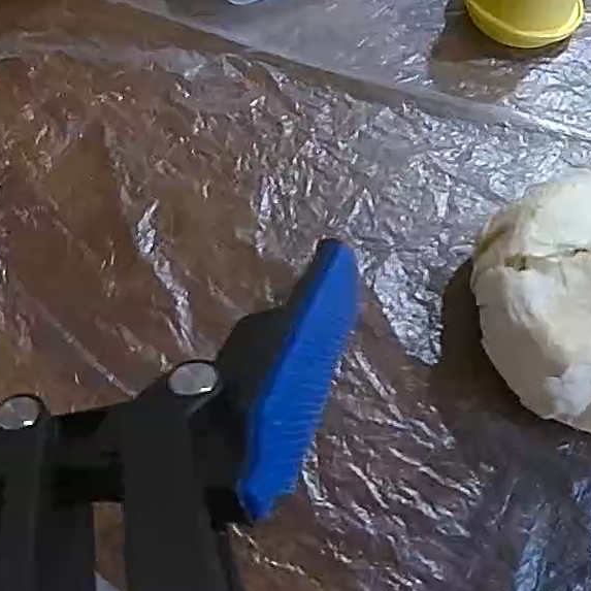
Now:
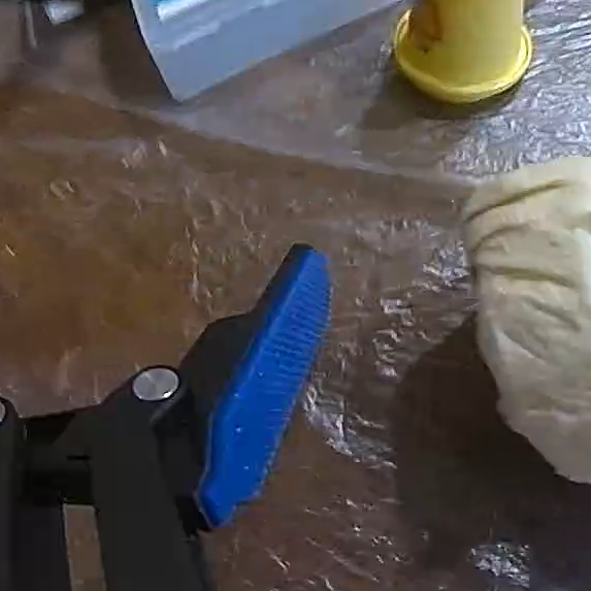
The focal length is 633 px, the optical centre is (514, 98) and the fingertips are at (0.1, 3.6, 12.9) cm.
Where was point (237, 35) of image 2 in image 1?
out of view
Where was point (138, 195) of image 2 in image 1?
[197, 106]
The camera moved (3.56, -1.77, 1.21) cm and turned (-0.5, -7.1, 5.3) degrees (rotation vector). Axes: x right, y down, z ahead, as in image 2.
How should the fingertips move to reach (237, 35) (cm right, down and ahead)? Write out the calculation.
Match in image 1: out of view, so can't triangulate
Depth ≈ 15.5 cm
Right of the camera ≈ -7.3 cm
Down from the camera ≈ -1.7 cm
Offset = (right, down, depth) − fingertips = (-7.3, -1.7, 15.5) − (0.1, 3.6, 12.9) = (-7.4, -5.3, 2.6) cm
Between the fingers? no
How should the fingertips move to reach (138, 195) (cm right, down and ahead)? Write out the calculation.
Match in image 1: (197, 106)
Lens distortion: too large to triangulate
Depth ≈ 13.7 cm
Right of the camera ≈ -9.4 cm
Down from the camera ≈ 2.4 cm
Offset = (right, down, depth) − fingertips = (-9.4, 2.4, 13.7) − (0.1, 3.6, 12.9) = (-9.5, -1.2, 0.8) cm
Between the fingers? no
